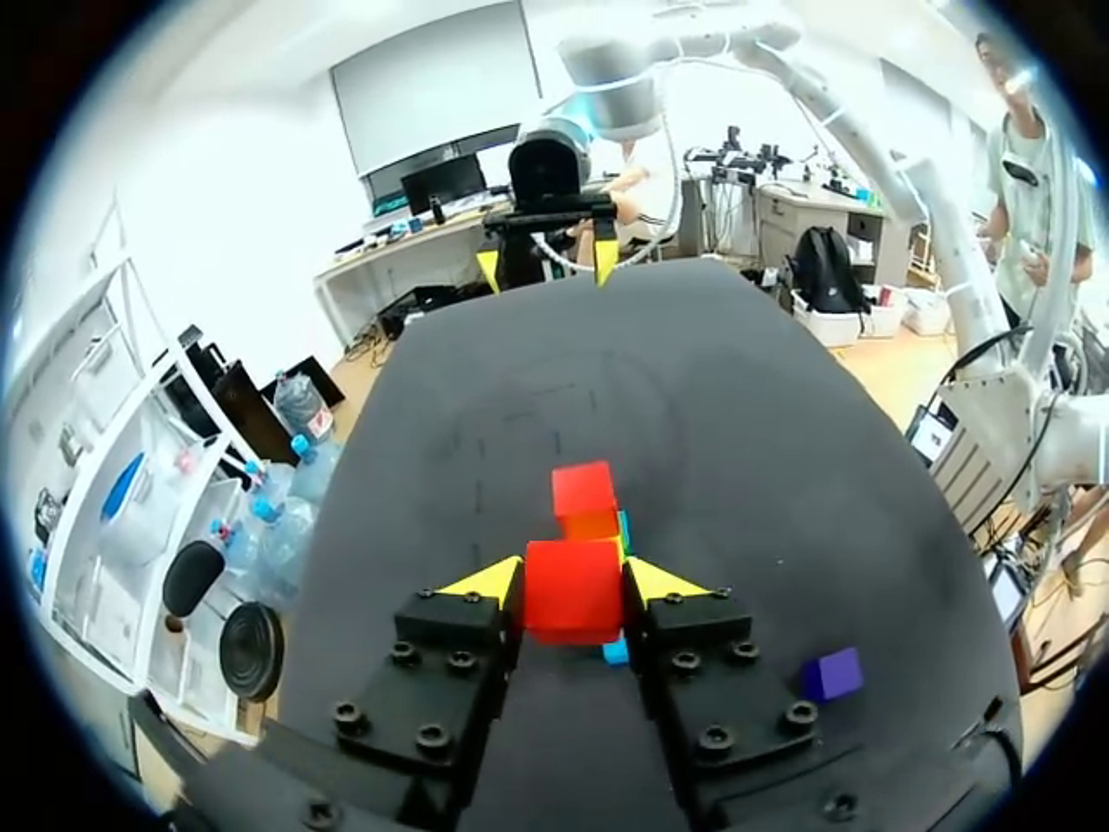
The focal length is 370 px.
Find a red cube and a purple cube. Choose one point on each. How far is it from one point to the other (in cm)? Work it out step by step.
Red cube: at (583, 493), depth ~ 18.0 cm
Purple cube: at (834, 676), depth ~ 14.1 cm
Offset in the image plane ~ 20.1 cm
Depth offset = 18.0 - 14.1 = 3.9 cm
Total distance = sqrt(offset in the image plane**2 + depth offset**2) = sqrt(20.1**2 + 3.9**2) = 20.5 cm
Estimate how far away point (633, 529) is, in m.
0.291
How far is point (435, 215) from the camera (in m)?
2.019
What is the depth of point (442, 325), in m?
0.663
